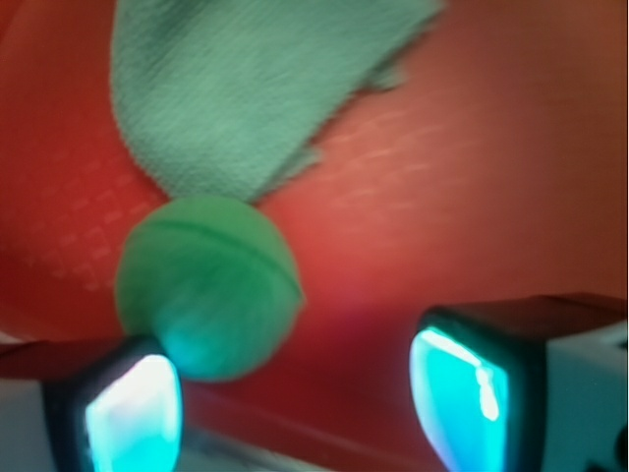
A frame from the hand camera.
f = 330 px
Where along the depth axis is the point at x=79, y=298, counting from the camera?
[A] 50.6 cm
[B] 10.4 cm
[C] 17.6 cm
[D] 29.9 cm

B

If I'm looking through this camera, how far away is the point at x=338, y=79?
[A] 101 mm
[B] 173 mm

A

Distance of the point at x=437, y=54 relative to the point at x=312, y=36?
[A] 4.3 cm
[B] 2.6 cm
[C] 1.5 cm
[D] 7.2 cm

A

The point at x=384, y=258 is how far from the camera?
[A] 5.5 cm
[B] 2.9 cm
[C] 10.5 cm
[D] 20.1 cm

C

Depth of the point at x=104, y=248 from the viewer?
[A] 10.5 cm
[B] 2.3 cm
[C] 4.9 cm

A

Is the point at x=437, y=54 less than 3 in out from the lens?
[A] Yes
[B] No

B

